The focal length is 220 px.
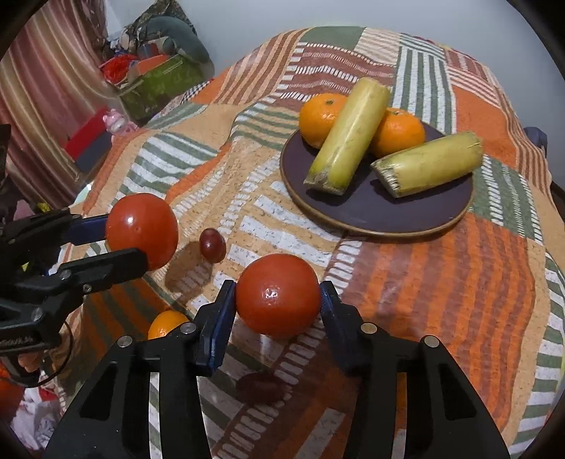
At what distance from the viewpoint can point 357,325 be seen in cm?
7.8

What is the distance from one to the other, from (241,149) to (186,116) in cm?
20.4

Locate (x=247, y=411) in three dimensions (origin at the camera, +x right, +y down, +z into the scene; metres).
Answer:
(-0.017, 0.102, 0.094)

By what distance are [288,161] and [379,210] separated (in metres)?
0.096

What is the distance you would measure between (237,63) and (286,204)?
37.1 centimetres

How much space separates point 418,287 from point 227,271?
13.4 centimetres

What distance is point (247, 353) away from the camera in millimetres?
120

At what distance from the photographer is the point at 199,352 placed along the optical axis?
66mm

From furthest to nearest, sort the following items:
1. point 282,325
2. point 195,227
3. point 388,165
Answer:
1. point 195,227
2. point 388,165
3. point 282,325

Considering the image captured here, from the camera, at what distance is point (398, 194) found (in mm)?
148

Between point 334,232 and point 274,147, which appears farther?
point 274,147

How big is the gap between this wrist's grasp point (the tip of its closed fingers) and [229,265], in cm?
4.9

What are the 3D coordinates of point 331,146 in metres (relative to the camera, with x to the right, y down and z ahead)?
(0.041, -0.066, 0.151)

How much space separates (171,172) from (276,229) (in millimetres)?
178

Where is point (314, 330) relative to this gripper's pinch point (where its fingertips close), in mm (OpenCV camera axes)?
(22, 21, -10)

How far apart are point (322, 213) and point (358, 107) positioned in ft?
0.297

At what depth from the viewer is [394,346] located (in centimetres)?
6.3

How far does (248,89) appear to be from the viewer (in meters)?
0.329

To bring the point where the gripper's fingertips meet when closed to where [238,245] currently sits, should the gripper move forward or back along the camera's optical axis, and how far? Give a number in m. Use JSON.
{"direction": "forward", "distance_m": 0.035}

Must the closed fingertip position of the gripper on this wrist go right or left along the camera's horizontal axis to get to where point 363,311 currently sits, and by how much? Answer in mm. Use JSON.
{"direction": "right", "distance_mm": 52}

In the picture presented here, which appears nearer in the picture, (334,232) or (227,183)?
(334,232)

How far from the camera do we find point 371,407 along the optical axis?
0.040 m

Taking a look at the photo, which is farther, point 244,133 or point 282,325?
point 244,133

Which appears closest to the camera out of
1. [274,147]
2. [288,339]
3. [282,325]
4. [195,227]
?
[282,325]

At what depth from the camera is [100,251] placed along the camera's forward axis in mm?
215

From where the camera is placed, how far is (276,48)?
0.322 metres

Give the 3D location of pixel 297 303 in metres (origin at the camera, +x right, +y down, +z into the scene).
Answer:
(0.010, 0.032, 0.097)
